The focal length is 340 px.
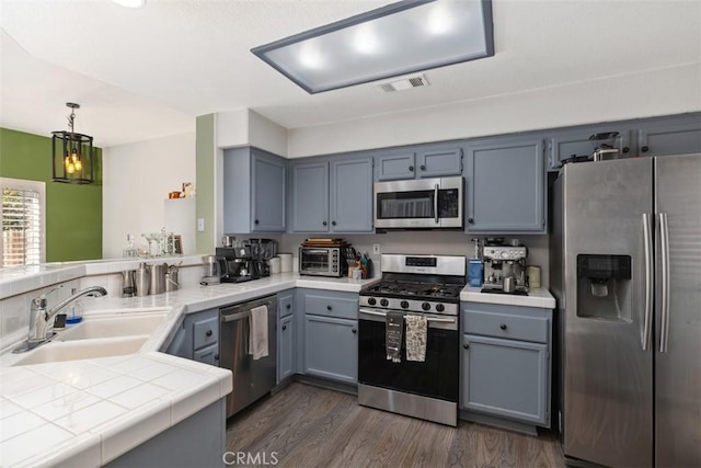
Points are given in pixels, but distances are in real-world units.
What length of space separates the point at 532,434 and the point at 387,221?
1838mm

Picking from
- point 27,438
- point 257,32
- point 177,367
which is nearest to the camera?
point 27,438

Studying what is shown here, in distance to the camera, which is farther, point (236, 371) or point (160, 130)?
point (160, 130)

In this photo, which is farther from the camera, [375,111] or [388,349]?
[375,111]

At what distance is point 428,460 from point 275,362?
1344mm

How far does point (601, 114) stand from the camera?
236 centimetres

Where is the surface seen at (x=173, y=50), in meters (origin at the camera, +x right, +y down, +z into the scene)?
(-1.03, -1.06, 2.00)

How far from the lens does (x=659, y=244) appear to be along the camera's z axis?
5.86ft

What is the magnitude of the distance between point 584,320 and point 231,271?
2621 mm

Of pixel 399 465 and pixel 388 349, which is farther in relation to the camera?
pixel 388 349

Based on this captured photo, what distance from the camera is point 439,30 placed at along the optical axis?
1.78 metres

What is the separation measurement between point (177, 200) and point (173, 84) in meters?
1.46

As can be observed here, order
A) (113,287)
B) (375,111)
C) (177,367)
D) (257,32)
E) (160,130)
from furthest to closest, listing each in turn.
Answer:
(160,130) → (375,111) → (113,287) → (257,32) → (177,367)

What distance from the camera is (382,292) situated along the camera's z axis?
8.71 feet

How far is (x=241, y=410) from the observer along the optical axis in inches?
99.0

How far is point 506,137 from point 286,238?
93.4 inches

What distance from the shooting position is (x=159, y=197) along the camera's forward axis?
449 centimetres

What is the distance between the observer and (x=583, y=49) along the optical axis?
1985 millimetres

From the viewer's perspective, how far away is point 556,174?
2.58 metres

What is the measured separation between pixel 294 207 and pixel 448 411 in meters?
2.23

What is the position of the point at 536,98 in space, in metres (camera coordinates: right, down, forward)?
(1.37, -1.00, 2.53)

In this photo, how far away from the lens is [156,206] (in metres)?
4.51

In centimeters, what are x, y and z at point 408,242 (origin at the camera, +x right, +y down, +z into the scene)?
(54, 8, 324)
